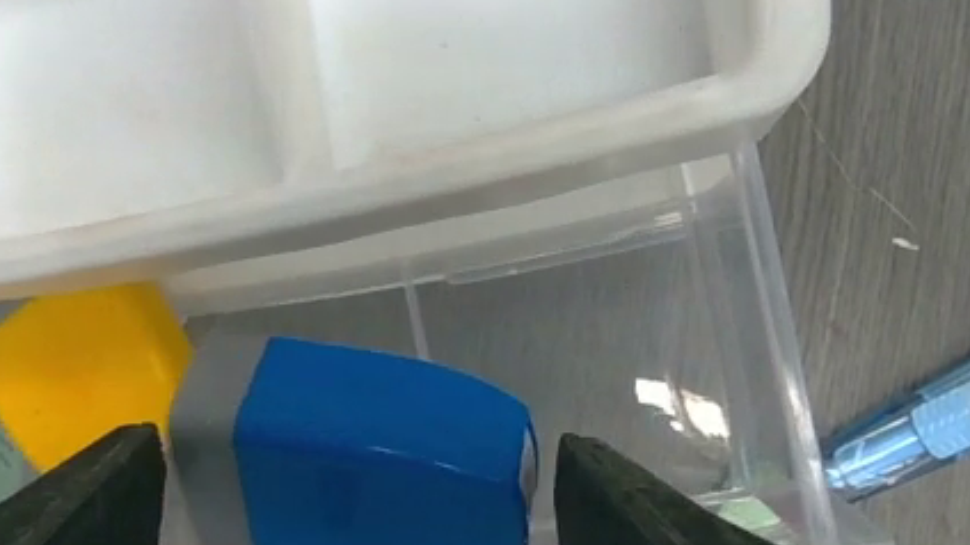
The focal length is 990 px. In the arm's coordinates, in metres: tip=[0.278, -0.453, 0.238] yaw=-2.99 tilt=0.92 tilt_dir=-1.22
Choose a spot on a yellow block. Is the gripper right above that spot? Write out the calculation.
Yellow block: pixel (81, 369)
Spot straight below the gripper: (349, 447)
Offset right in the image ~ -0.072 m
Offset up in the image ~ 0.010 m
Image right, in the arm's axes = (cos(yaw), sin(yaw)) = (cos(-2.99), sin(-2.99)) = (-0.989, -0.151)
Image up, in the arm's axes = (-sin(yaw), cos(yaw)) = (0.151, -0.989)
Move = offset right * image right + offset up * image up = -0.072 * (-0.989, -0.151) + 0.010 * (0.151, -0.989) = (0.073, 0.001) m
New position = tip + move = (0.278, -0.453) + (0.073, 0.001) = (0.351, -0.452) m
Distance to move = sqrt(0.073**2 + 0.001**2) = 0.073 m
Lined up (within 0.02 m)? 0.073 >= 0.02, so no
